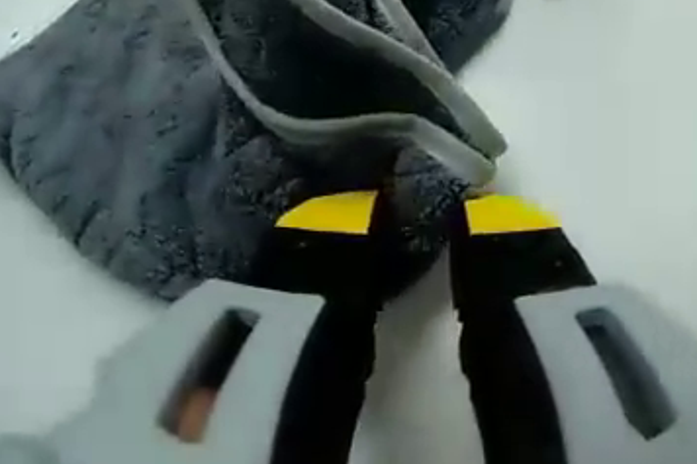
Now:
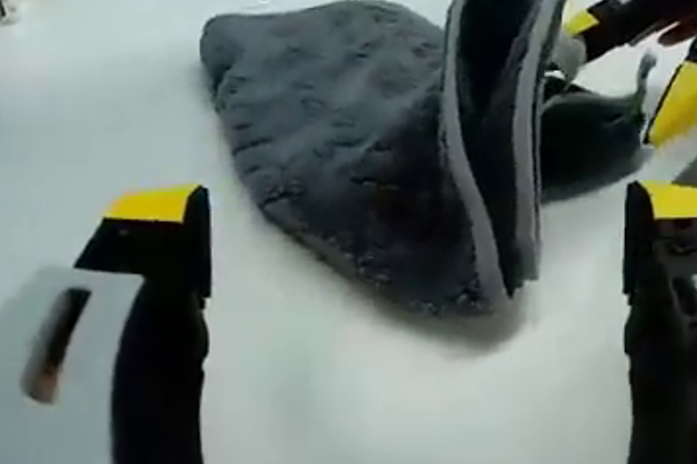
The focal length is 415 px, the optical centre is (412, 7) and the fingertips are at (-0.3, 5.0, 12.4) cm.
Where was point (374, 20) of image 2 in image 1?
out of view
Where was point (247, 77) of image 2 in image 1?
[34, 133]
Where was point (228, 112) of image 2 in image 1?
[37, 192]
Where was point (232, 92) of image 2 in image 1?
[28, 164]
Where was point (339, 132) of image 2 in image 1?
[170, 142]
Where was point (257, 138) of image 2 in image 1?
[86, 208]
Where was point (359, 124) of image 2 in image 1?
[183, 119]
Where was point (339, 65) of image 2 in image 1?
[124, 60]
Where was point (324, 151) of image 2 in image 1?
[165, 182]
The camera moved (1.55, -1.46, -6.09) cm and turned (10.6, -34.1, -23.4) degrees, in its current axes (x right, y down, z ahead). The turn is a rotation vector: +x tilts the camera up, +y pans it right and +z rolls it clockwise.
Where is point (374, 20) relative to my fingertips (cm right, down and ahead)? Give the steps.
Match in image 1: out of view, so can't triangulate
Estimated depth ≈ 35.8 cm
Right of the camera = (x - centre x) * depth / focal length = (374 - 412) * 35.8 / 415 = -3.3 cm
Down from the camera = (y - centre y) * depth / focal length = (20 - 7) * 35.8 / 415 = 1.1 cm
Offset = (right, down, depth) - fingertips = (-3.3, 1.1, 35.8) - (-0.3, 5.0, 12.4) = (-3.0, -3.9, 23.4) cm
Between the fingers? no
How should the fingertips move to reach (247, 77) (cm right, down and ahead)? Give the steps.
Match in image 1: (34, 133)
Lens distortion: too large to triangulate
Estimated depth ≈ 26.1 cm
Right of the camera ≈ -11.1 cm
Down from the camera ≈ 4.7 cm
Offset = (right, down, depth) - fingertips = (-11.1, 4.7, 26.1) - (-0.3, 5.0, 12.4) = (-10.8, -0.3, 13.7) cm
Between the fingers? no
